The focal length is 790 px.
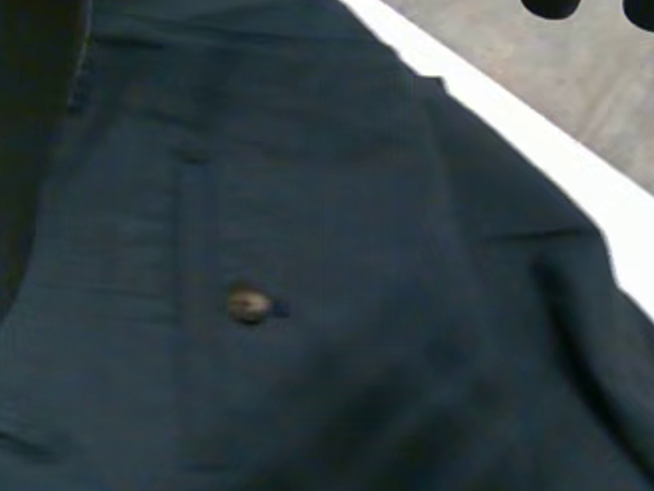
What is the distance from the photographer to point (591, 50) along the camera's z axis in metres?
0.725

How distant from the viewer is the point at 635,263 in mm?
570

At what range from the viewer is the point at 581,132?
0.746 metres

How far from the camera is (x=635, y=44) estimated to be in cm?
69.7

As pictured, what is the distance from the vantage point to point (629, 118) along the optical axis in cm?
71.3

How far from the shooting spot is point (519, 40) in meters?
0.772
